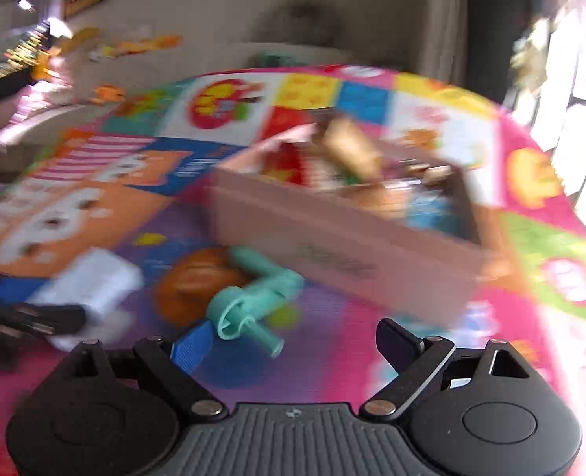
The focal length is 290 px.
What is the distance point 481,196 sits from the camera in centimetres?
38.3

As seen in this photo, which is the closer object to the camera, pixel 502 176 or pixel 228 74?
pixel 502 176

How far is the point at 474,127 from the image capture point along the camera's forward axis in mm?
420

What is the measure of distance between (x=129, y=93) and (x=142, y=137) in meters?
1.197

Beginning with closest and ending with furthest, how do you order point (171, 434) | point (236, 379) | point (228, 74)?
point (171, 434)
point (236, 379)
point (228, 74)

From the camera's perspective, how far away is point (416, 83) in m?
0.484

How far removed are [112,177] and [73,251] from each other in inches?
6.42

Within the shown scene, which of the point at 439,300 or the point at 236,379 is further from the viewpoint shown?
the point at 439,300

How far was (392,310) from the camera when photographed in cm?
19.5

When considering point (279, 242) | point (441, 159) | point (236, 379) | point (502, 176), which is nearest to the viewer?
point (236, 379)

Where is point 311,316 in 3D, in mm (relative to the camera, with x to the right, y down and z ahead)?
(12, 52, 188)

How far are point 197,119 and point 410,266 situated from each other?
0.467 meters

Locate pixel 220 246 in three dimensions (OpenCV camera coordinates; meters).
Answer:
(-0.060, 0.007, 0.238)

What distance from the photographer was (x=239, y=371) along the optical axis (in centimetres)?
15.0

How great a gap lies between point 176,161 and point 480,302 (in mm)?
403

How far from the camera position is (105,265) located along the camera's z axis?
0.177m

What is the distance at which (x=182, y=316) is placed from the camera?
0.579ft

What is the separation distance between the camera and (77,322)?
129 millimetres

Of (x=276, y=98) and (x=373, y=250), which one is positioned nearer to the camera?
(x=373, y=250)

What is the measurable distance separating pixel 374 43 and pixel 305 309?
131.5 cm

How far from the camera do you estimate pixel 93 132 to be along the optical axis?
0.527 m

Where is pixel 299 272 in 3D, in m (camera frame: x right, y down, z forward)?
(0.005, 0.025, 0.214)

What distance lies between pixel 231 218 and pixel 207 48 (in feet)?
4.242
